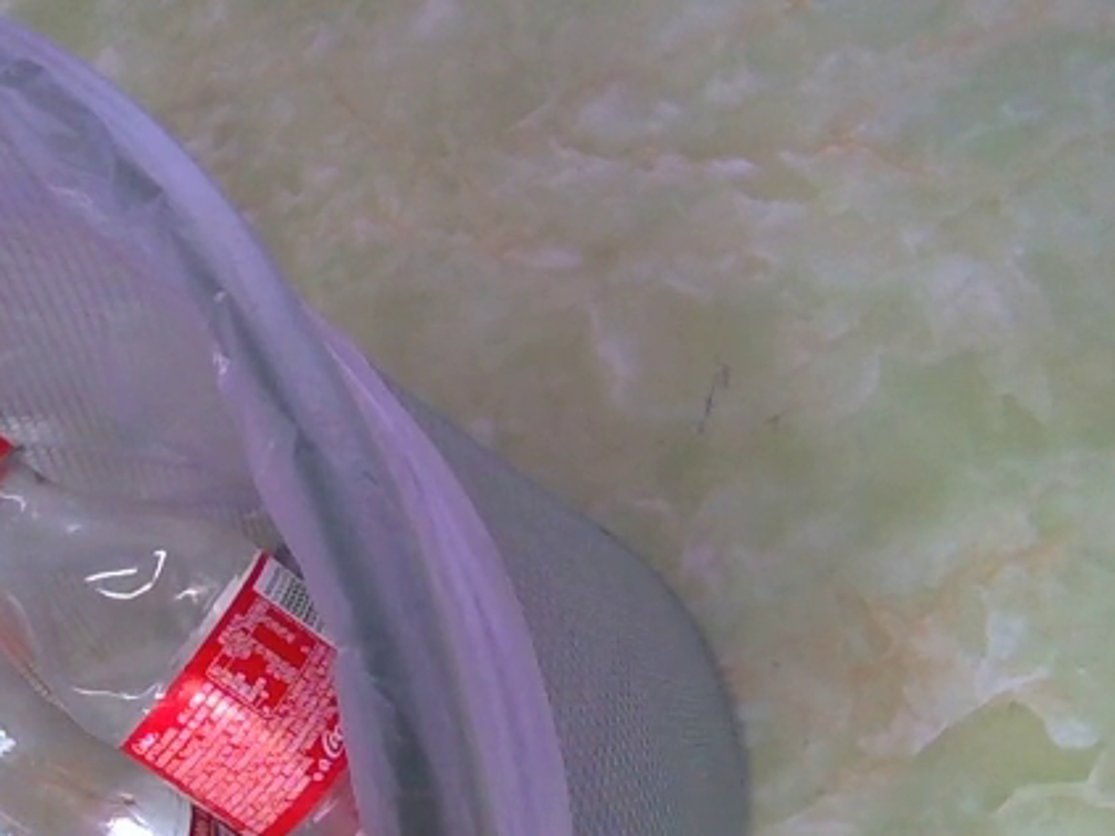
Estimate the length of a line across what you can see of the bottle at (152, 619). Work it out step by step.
True span ≈ 6.3 cm
Edges: (82, 725), (215, 525)
Span in pixels = √((215 - 82)² + (725 - 525)²) = 240 px
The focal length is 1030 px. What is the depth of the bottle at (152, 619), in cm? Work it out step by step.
Distance from the camera = focal length × true span / span in pixels = 1030 × 6.3 / 240 = 27.0 cm
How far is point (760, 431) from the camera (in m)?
0.348
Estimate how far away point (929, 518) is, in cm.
32.2
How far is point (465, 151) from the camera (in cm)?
41.5
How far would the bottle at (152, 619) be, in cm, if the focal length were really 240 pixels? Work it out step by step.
Distance from the camera = focal length × true span / span in pixels = 240 × 6.3 / 240 = 6.3 cm
